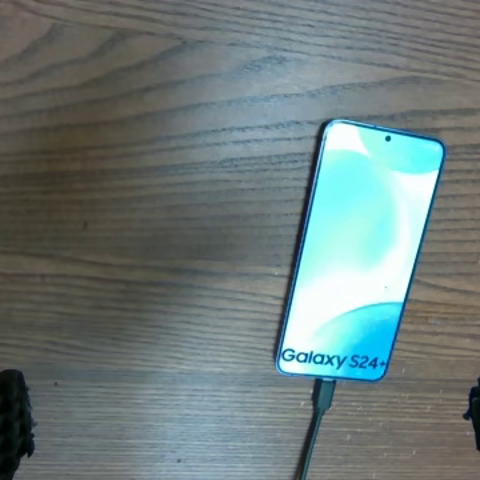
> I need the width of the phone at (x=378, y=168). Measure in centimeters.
7.4 cm
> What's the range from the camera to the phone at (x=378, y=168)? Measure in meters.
0.248 m
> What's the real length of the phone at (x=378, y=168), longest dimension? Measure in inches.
6.2 in
